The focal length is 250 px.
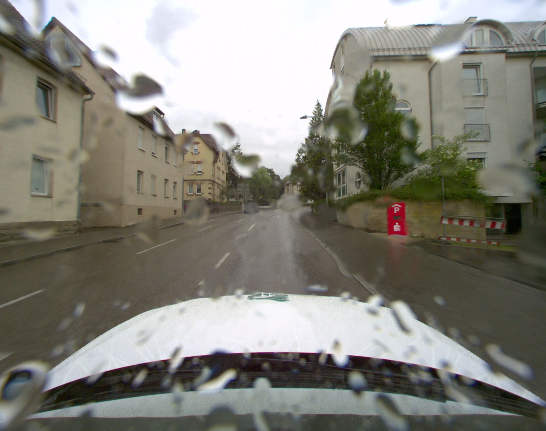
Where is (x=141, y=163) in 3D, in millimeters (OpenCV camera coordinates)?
(-9138, -3546, 17028)

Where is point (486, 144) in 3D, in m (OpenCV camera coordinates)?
(12.67, -4.23, 15.28)

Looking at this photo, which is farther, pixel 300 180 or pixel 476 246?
pixel 300 180

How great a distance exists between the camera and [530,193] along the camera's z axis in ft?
53.4

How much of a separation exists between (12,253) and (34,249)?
687 mm

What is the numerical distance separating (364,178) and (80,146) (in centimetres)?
1629

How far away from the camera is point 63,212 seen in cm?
1070

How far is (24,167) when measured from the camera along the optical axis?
884 centimetres

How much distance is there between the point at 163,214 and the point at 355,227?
49.6 feet

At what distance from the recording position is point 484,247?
31.5 ft

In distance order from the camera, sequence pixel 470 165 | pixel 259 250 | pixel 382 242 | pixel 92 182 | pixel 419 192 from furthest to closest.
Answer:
pixel 92 182 > pixel 470 165 > pixel 419 192 > pixel 382 242 > pixel 259 250

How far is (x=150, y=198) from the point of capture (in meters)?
18.4

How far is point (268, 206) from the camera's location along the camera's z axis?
67.9 metres

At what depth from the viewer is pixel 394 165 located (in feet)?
43.5

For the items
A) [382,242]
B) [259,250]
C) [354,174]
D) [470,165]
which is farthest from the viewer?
[354,174]

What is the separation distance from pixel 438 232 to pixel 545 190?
9.41 metres

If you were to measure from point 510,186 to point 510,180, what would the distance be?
333 millimetres

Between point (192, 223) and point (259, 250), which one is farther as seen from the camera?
point (192, 223)

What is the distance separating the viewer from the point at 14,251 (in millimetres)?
7444

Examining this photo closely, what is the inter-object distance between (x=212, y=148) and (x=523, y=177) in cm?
3299

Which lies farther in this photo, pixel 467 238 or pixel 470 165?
pixel 470 165

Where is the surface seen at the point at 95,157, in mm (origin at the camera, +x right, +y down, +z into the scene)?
(-10921, -3482, 14893)

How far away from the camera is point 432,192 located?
11576mm
